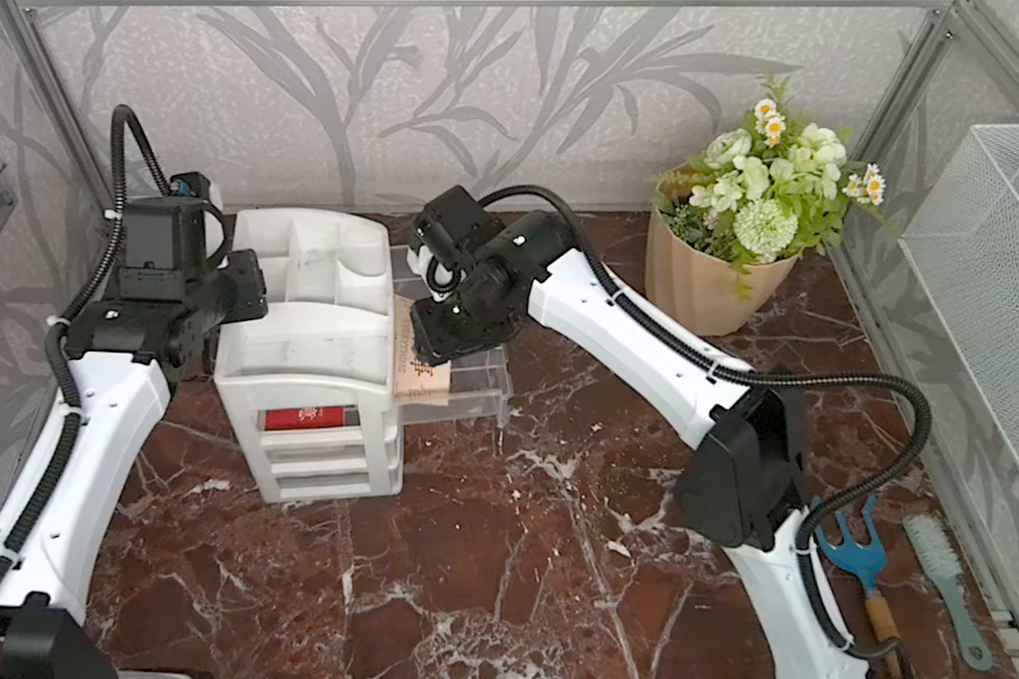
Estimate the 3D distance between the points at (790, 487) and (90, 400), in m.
0.516
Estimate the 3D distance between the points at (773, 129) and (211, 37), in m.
0.726
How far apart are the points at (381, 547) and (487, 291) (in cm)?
39.4
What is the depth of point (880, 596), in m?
0.838
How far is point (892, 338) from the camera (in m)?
1.131
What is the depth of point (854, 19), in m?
1.024
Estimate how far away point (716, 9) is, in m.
1.013
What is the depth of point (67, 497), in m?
0.459
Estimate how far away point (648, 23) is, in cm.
102.6
